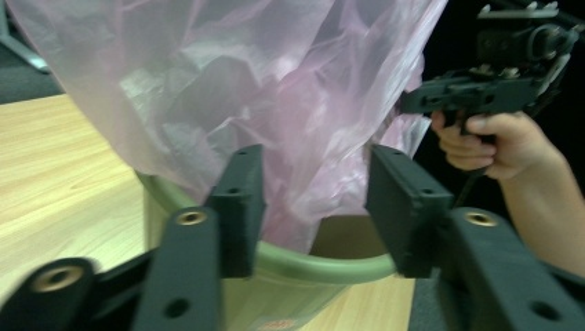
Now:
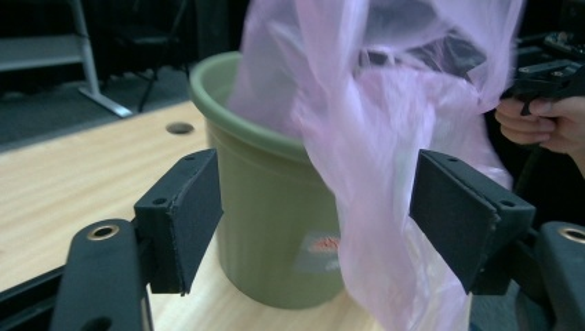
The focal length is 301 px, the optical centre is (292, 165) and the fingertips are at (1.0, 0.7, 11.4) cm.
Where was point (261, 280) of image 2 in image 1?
out of view
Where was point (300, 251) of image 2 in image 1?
[248, 329]
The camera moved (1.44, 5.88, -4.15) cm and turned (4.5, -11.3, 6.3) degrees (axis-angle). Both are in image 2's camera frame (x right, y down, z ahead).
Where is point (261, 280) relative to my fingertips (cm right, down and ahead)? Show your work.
Match in image 1: out of view, so can't triangulate
Estimated depth ≈ 27.5 cm
Right of the camera = (x - centre x) * depth / focal length = (261 - 292) * 27.5 / 301 = -2.8 cm
Down from the camera = (y - centre y) * depth / focal length = (280 - 165) * 27.5 / 301 = 10.5 cm
Offset = (right, down, depth) - fingertips = (-2.8, 10.5, 27.5) - (1.0, 0.7, 11.4) = (-3.8, 9.8, 16.1) cm
Is that point where the fingertips would close? no
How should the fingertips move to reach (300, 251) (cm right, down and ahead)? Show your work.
Match in image 1: (248, 329)
Lens distortion: small
Without the rotation = (248, 329) rotated by (-4.5, 11.3, -6.3) degrees = (327, 361)
Disparity in y = 361 - 251 = 110 px
Pixels from centre = 361 - 165 = 196 px
Depth = (focal length * move down - pixels from centre * move ahead) / disparity = (301 * 5.88 - 196 * (-4.15)) / 110 = (1769.88 - (-813.4)) / 110 = 2583.28 / 110 = 23.5 cm
Right of the camera = (x - centre x) * depth / focal length = (300 - 292) * 23.5 / 301 = 0.6 cm
Down from the camera = (y - centre y) * depth / focal length = (251 - 165) * 23.5 / 301 = 6.7 cm
Offset = (right, down, depth) - fingertips = (0.6, 6.7, 23.5) - (1.0, 0.7, 11.4) = (-0.4, 6.0, 12.1) cm
Is that point where the fingertips would close? no
